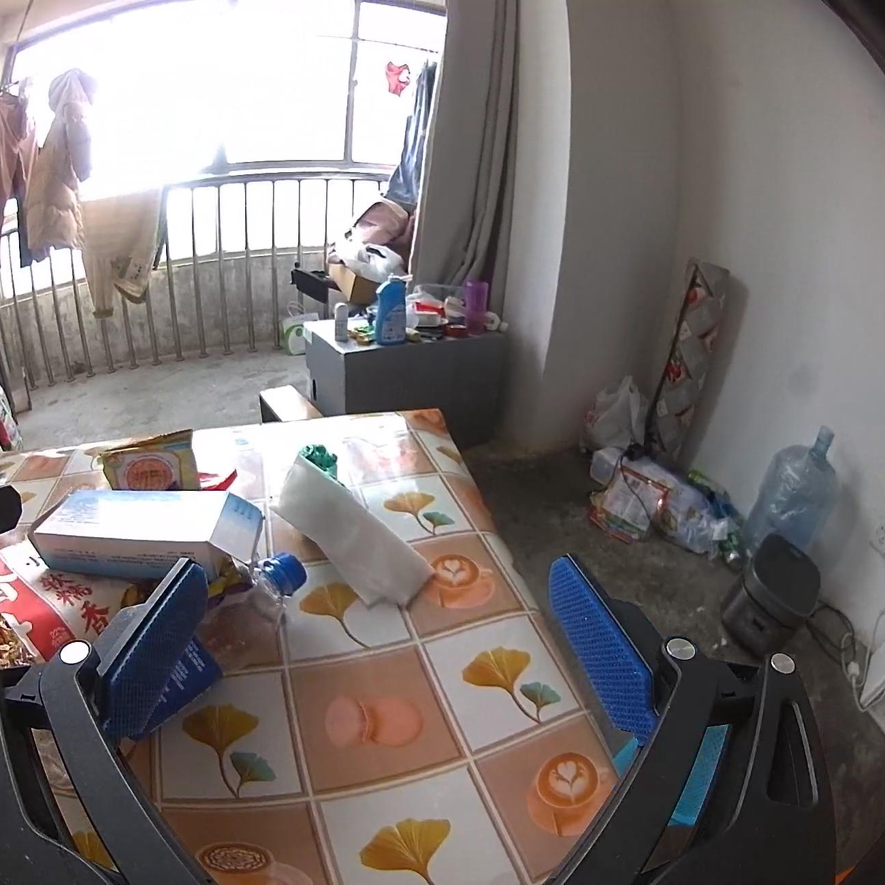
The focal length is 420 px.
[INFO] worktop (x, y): x=372, y=688
